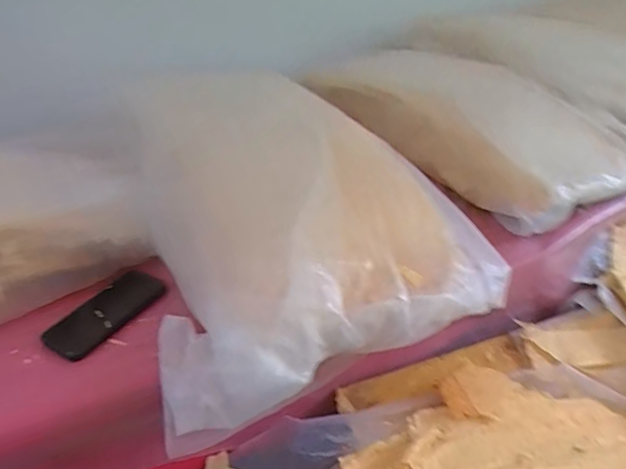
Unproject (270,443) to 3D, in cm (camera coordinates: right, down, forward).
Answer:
(-5.7, 28.4, 71.1)

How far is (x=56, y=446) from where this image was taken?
2.077 ft

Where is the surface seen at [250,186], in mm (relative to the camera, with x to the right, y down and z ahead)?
(-90, -69, 758)

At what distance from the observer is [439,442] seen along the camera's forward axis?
60.7 cm

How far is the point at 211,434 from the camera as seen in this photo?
59.2 cm

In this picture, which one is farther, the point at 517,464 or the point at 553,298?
the point at 553,298

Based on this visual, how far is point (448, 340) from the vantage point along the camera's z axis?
2.591 feet

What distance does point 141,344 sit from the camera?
0.694 metres

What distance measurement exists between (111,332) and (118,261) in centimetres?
12.9

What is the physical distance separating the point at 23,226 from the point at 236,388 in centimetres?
38.9

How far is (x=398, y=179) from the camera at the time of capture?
72.2cm

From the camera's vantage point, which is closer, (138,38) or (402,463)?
(402,463)

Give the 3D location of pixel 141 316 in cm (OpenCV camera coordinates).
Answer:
(-23.8, 11.4, 72.7)

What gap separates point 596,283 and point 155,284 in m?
0.681

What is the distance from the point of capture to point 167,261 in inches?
32.07

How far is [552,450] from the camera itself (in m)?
0.595

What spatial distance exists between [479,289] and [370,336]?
0.159m

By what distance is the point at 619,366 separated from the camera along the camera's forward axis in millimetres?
719

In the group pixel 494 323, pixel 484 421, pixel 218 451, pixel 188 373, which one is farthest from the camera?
pixel 494 323

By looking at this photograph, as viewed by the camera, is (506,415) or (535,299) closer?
(506,415)

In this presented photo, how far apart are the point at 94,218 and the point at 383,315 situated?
458 millimetres

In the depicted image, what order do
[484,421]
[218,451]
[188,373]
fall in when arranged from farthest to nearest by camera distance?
[218,451] → [484,421] → [188,373]

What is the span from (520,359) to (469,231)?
0.217m
